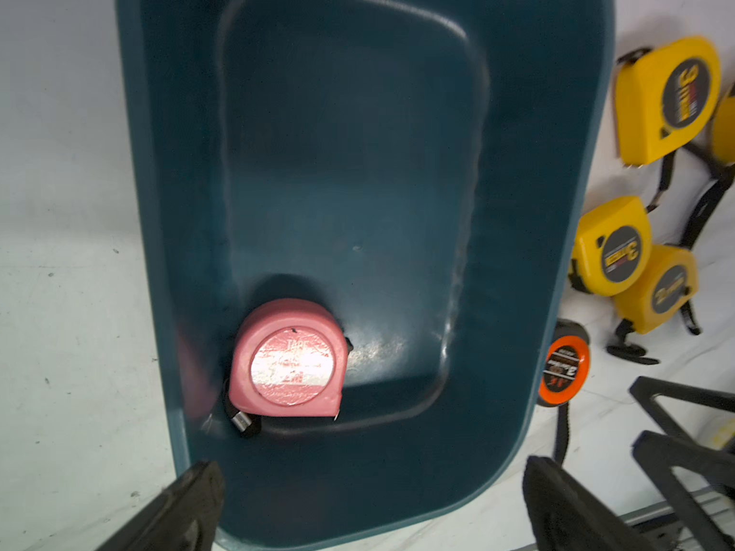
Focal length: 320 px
The arm's lateral step to align the jaws with the storage box near 550,199 is 3.4 in to the right.
In the wrist camera image, the vertical offset of the storage box near 550,199 from the gripper's pointing line is 2.2 in up.
The approach depth from the fingertips to the storage box near 550,199 is about 3.3 in.
